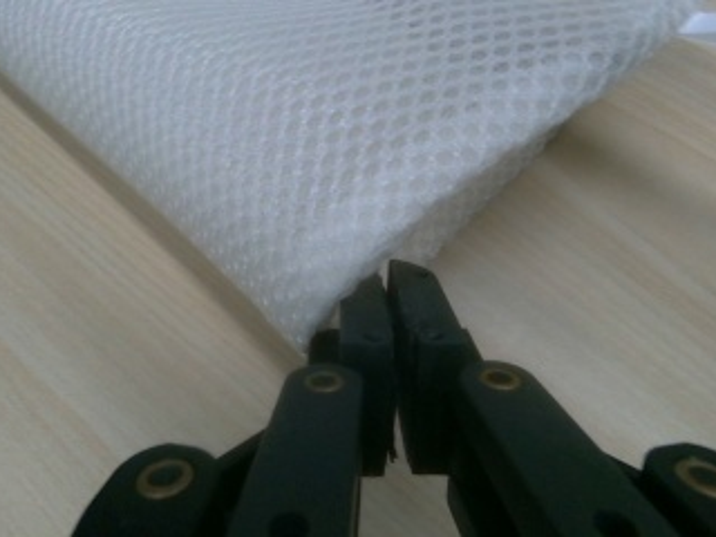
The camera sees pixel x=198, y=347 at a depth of 12.8cm.
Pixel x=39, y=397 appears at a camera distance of 12.9cm.
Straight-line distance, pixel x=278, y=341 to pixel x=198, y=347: 2.2cm.
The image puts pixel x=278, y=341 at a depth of 12.7cm.
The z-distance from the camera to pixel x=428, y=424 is 7.8cm.
